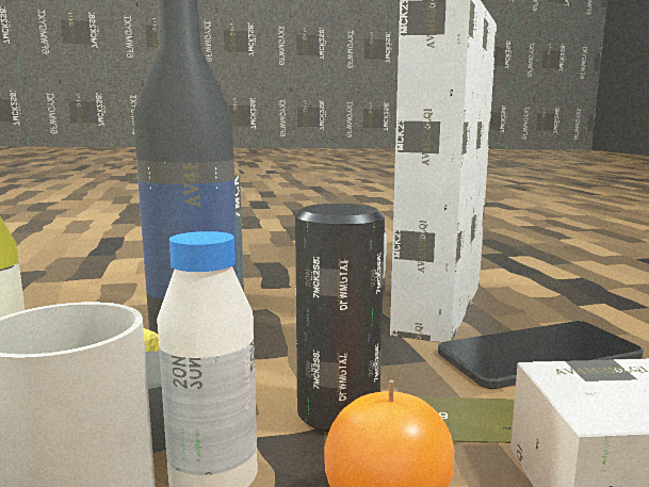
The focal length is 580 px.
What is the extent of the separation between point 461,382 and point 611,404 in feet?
0.503

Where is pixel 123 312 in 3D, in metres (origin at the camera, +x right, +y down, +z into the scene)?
(-0.098, 0.034, 0.293)

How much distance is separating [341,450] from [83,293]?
0.452m

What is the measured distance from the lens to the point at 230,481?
292mm

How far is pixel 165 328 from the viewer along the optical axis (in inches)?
10.89

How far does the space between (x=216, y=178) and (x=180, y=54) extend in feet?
0.315

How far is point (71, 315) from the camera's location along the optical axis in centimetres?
29.9

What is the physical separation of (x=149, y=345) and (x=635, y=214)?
41.89 inches

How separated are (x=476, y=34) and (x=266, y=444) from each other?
0.354 meters

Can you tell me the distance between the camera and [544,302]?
58.9 centimetres

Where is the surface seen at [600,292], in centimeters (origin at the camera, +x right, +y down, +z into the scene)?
(31.0, 5.5, 62.0)

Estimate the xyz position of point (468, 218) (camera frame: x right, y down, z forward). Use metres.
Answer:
(0.131, -0.022, 0.514)

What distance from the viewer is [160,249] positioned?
1.538ft

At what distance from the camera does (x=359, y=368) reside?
13.31 inches

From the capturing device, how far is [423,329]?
1.601 ft

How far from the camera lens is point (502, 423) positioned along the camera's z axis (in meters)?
0.353

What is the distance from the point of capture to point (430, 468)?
248mm
